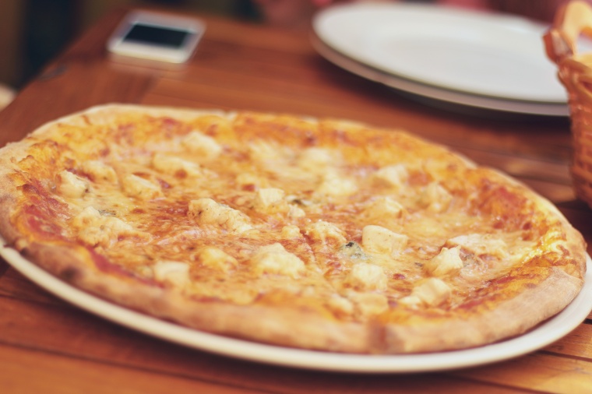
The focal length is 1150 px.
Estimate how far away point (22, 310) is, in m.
0.812
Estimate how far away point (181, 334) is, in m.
0.769
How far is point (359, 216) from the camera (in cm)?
94.0
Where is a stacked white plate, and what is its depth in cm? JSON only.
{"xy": [444, 54], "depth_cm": 133.1}
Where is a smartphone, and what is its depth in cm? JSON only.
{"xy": [156, 36], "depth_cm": 127.8}
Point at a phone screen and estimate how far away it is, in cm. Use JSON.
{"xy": [156, 36], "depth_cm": 127.9}
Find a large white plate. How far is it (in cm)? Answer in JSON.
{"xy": [438, 93], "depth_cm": 117.7}
